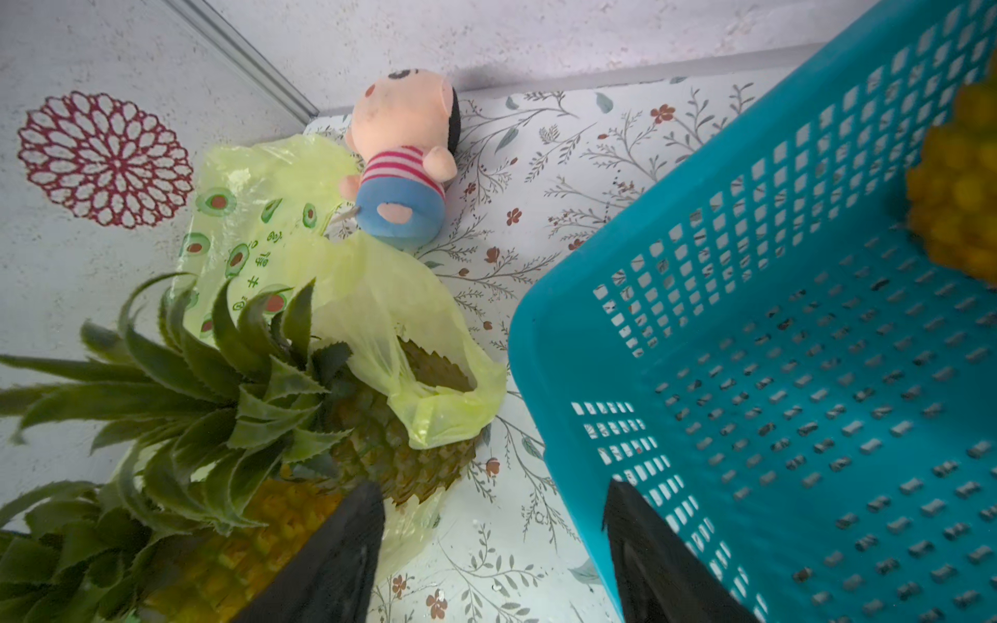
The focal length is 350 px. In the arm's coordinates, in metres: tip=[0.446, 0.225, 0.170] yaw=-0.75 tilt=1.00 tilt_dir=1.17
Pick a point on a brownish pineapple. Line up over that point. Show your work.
Brownish pineapple: at (400, 458)
Going straight down, the gripper lands at: (556, 499)
Error right in the picture ≈ -0.095 m
Error up in the picture ≈ 0.017 m
Picture right, in the arm's axes = (cos(yaw), sin(yaw)) = (cos(-0.75), sin(-0.75)) = (0.732, -0.682)
Picture up, in the arm's axes = (-sin(yaw), cos(yaw)) = (0.682, 0.732)
Move = error right · picture right + error up · picture up = -0.095 · (0.732, -0.682) + 0.017 · (0.682, 0.732) = (-0.058, 0.077) m
Target = tip + move = (0.446, 0.225) + (-0.058, 0.077) = (0.388, 0.302) m
Distance to move = √((-0.058)² + 0.077²) = 0.096 m
Lined up to begin with (within 0.02 m)? 0.096 ≥ 0.02, so no
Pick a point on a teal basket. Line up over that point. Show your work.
Teal basket: at (755, 377)
Going straight down, the gripper lands at: (556, 499)
Error right in the picture ≈ 0.089 m
Error up in the picture ≈ 0.058 m
Picture right, in the arm's axes = (cos(yaw), sin(yaw)) = (cos(-0.75), sin(-0.75)) = (0.732, -0.682)
Picture up, in the arm's axes = (-sin(yaw), cos(yaw)) = (0.682, 0.732)
Move = error right · picture right + error up · picture up = 0.089 · (0.732, -0.682) + 0.058 · (0.682, 0.732) = (0.105, -0.018) m
Target = tip + move = (0.446, 0.225) + (0.105, -0.018) = (0.551, 0.207) m
Distance to move = √(0.105² + (-0.018)²) = 0.107 m
Lined up to begin with (within 0.02 m)? 0.107 ≥ 0.02, so no
